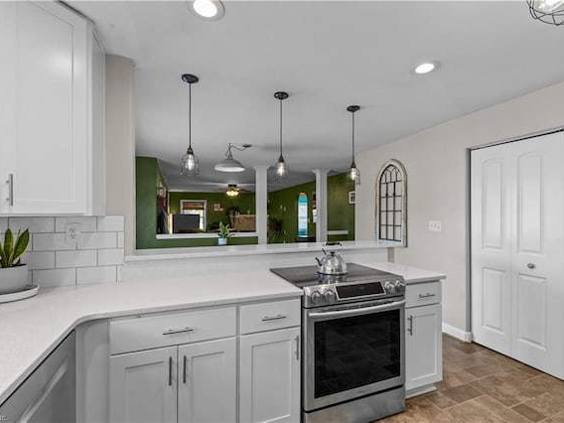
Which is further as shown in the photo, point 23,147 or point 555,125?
point 555,125

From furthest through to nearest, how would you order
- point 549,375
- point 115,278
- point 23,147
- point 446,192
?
point 446,192
point 549,375
point 115,278
point 23,147

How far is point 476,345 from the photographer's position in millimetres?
3031

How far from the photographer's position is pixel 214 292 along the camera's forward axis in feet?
5.64

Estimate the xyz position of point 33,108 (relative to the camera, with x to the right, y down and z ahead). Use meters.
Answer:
(-1.16, -0.48, 1.46)

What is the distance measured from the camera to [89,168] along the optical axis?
5.47ft

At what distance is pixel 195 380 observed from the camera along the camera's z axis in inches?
61.2

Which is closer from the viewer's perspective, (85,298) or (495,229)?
(85,298)

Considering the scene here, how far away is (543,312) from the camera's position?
98.2 inches

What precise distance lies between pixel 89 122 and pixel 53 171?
1.05ft

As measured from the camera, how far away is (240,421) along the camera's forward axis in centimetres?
163

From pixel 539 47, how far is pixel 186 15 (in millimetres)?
2130

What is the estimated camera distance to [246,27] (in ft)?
5.59

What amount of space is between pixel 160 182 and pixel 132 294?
524 cm

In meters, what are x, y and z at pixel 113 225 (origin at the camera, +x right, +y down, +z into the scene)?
(-1.09, 0.09, 2.00)

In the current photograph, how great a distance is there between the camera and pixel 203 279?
208 cm

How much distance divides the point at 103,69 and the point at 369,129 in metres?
2.85

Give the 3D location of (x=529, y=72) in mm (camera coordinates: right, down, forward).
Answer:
(1825, -1018, 2193)

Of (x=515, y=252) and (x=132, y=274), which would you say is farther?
(x=515, y=252)

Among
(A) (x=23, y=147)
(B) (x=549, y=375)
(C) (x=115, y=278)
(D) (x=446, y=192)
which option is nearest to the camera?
(A) (x=23, y=147)

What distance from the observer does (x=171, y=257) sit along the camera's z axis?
209 cm

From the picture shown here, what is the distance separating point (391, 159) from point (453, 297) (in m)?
2.00

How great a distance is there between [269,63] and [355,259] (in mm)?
1747
